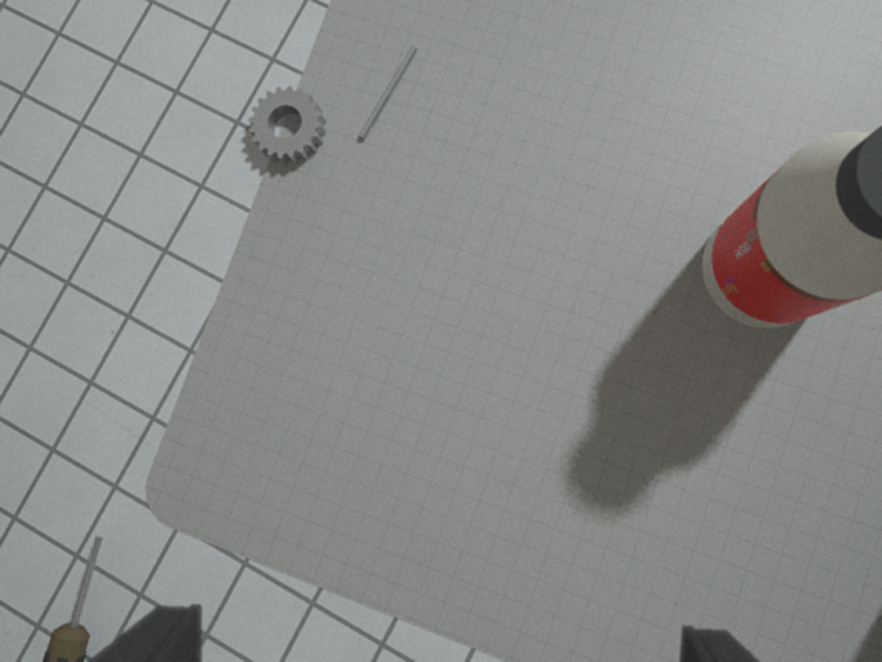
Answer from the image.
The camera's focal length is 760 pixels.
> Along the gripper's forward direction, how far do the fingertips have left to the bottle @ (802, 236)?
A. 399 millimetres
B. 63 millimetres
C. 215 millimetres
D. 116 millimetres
D
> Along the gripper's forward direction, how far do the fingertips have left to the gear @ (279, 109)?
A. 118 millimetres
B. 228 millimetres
B
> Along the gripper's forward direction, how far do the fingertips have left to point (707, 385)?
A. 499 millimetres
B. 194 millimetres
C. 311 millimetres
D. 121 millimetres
B
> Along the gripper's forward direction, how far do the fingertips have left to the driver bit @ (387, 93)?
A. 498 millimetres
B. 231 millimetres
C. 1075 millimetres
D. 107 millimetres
B
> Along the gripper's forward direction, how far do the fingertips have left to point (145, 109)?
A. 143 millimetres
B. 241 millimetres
B
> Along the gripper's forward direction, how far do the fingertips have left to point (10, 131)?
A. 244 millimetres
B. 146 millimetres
A
